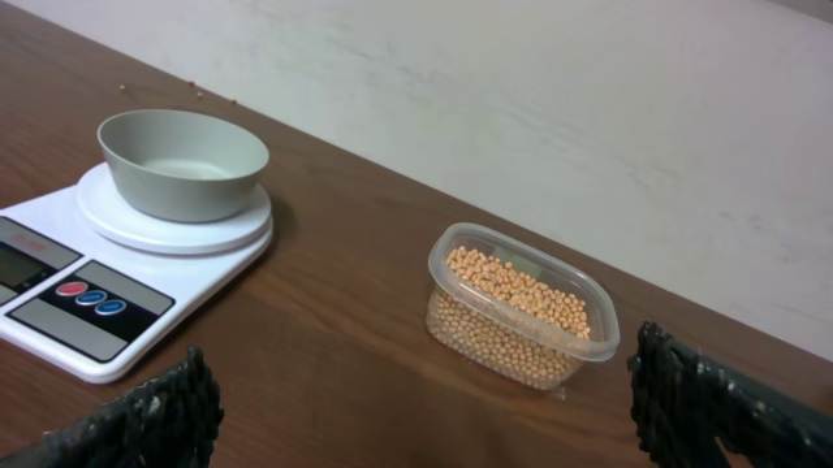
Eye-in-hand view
> Does aligning the hand with the bowl at 186,160 involve moving right? (Y/N)
N
> Am I, at my fingertips, closer than 20 cm to the white scale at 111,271? (Y/N)
N
> Looking at this photo, what's the depth of the bowl at 186,160?
37.7 cm
